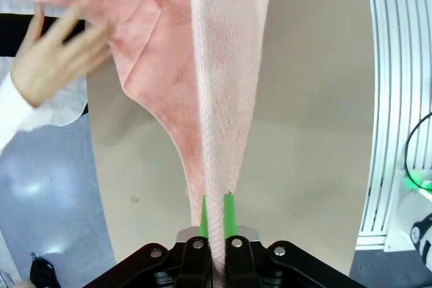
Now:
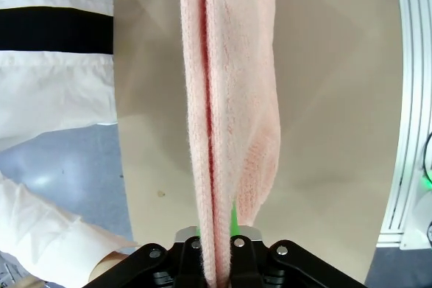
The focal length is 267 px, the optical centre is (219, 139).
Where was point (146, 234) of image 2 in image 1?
[124, 240]
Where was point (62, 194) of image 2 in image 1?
[51, 201]
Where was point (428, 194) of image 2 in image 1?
[411, 195]
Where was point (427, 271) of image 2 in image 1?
[419, 270]
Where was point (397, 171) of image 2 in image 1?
[376, 171]
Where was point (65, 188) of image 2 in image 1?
[53, 196]
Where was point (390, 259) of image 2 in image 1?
[380, 260]
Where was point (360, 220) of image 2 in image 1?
[336, 223]
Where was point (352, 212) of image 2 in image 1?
[327, 215]
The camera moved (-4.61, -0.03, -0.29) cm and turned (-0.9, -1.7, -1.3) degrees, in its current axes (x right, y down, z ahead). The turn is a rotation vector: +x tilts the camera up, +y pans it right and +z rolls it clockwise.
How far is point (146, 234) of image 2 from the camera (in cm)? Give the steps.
Same point in image 1: (124, 240)
Lens distortion: too large to triangulate
Depth ≈ 63.0 cm
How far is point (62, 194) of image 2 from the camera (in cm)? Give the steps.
Same point in image 1: (51, 201)
Lens distortion: too large to triangulate
Depth ≈ 191.5 cm
